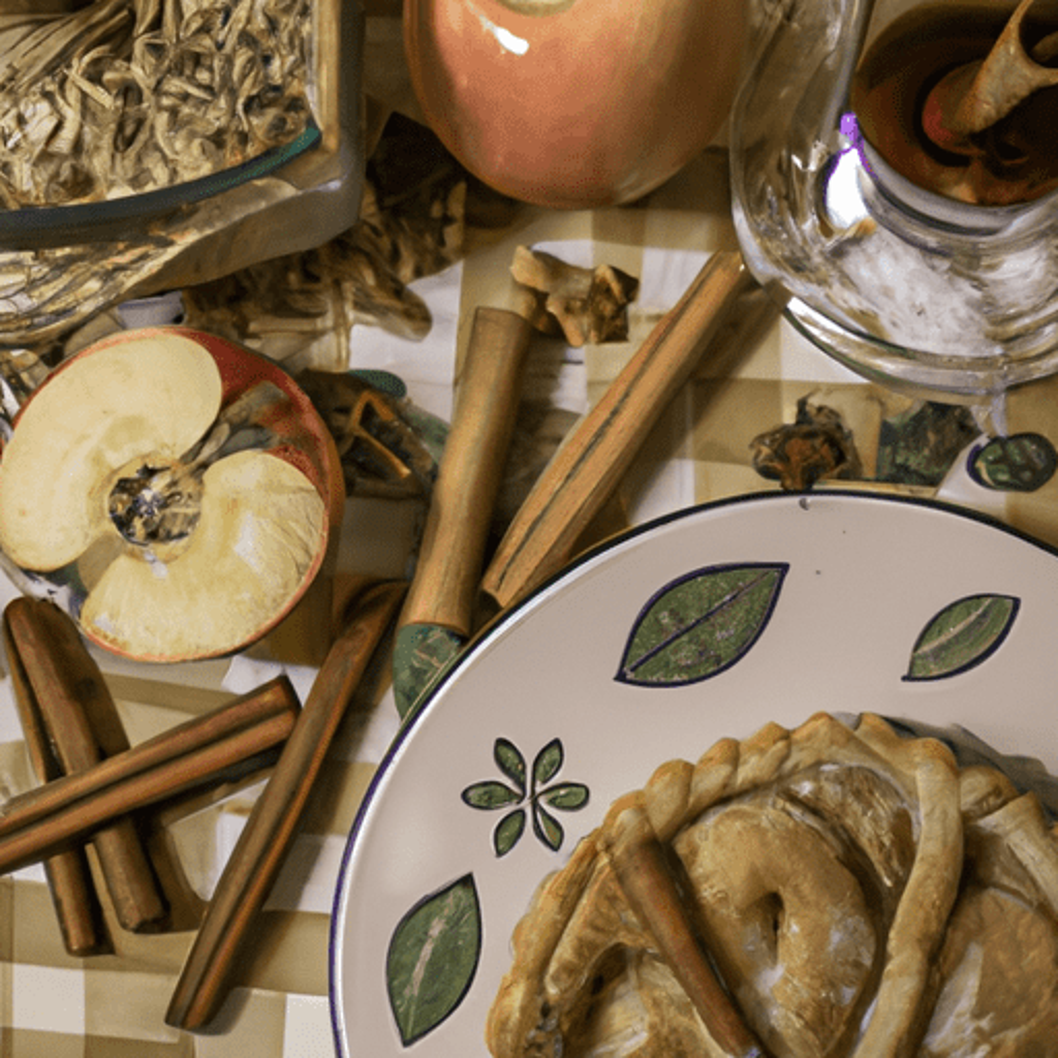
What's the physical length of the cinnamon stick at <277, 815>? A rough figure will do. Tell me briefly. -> Around 9 cm, longest side.
